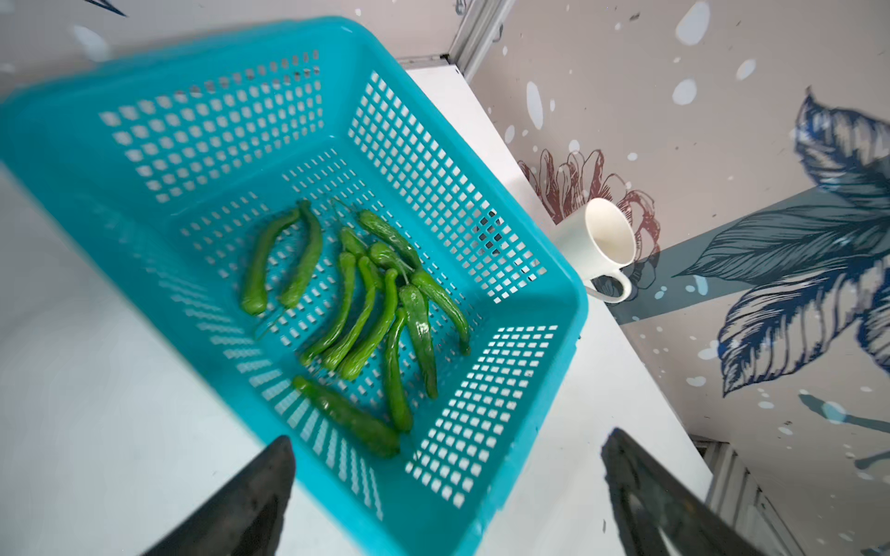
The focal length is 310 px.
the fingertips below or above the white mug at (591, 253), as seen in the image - Below.
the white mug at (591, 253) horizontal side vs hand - Right.
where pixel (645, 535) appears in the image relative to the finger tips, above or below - Below.
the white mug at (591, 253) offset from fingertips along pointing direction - 10.0 inches.
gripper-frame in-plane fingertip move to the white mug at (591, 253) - Right 6.5 inches, down 2.0 inches.
